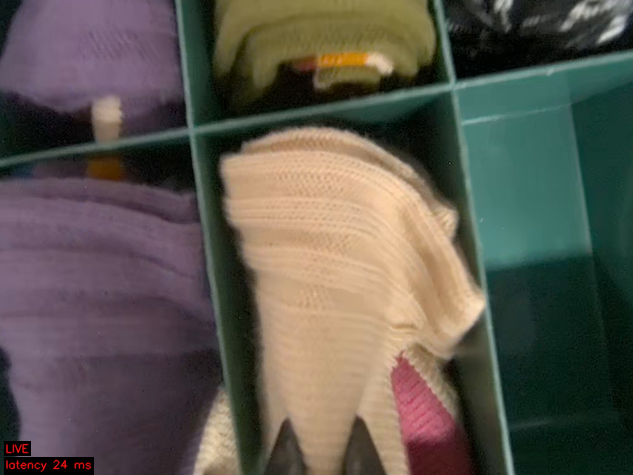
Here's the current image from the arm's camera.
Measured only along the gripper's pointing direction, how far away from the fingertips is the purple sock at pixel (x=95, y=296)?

The approach depth from the fingertips to the purple sock at pixel (x=95, y=296) is about 0.8 cm.

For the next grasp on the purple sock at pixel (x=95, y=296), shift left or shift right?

Relative to my fingers, the purple sock at pixel (x=95, y=296) is on my left.

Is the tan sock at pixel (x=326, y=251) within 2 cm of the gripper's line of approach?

no

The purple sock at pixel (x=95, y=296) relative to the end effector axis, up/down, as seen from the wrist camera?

Looking through the wrist camera, the vertical separation between the gripper's forward line and the purple sock at pixel (x=95, y=296) is 3.2 cm up.

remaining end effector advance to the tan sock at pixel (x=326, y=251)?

The tan sock at pixel (x=326, y=251) lies ahead of the gripper tips, along the gripper axis, by 1.1 cm.

